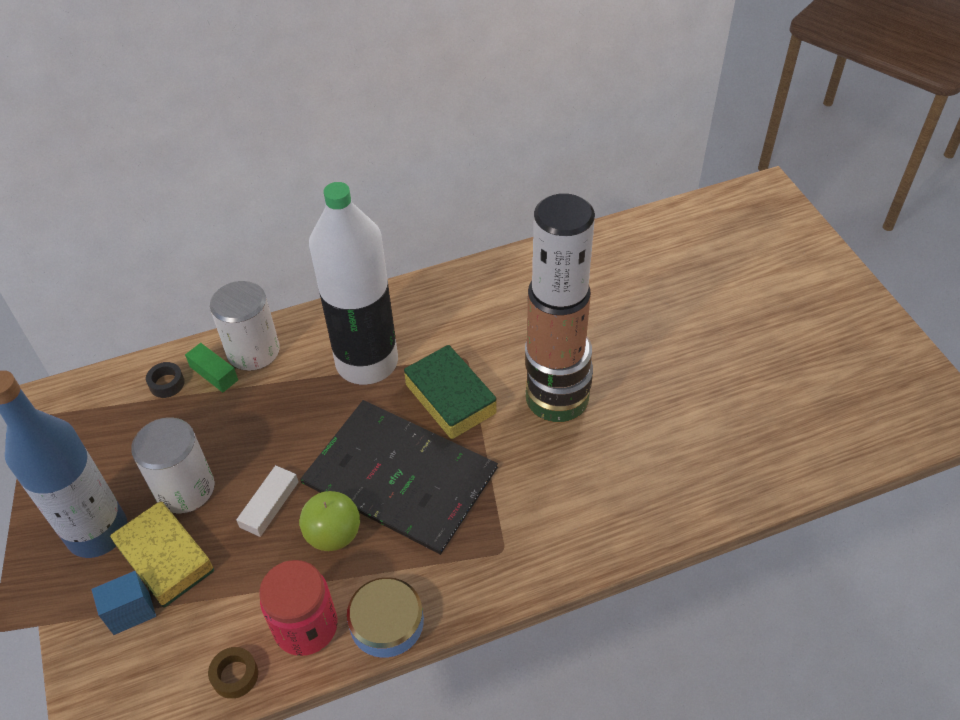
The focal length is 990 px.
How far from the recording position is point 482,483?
1243 millimetres

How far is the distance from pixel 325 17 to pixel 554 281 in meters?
0.552

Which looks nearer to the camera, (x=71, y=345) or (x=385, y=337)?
(x=385, y=337)

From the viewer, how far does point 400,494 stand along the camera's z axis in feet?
4.055

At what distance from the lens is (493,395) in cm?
129.7

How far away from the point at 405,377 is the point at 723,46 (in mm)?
830

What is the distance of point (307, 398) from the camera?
1.344 m

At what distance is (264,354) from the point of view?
1.358 m

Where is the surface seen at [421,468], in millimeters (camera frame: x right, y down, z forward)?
(-74, 138, 1259)

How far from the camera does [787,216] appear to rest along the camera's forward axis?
60.78 inches

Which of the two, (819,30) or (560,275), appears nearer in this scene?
(560,275)

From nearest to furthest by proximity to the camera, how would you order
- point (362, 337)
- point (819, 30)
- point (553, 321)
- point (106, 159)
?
point (553, 321) < point (362, 337) < point (106, 159) < point (819, 30)

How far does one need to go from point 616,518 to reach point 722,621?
0.881 metres

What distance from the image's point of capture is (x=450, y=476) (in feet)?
4.103

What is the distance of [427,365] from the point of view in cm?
133.1

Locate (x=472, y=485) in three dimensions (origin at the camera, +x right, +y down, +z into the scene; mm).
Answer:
(-9, 157, 1242)

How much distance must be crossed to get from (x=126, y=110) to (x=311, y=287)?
477 mm
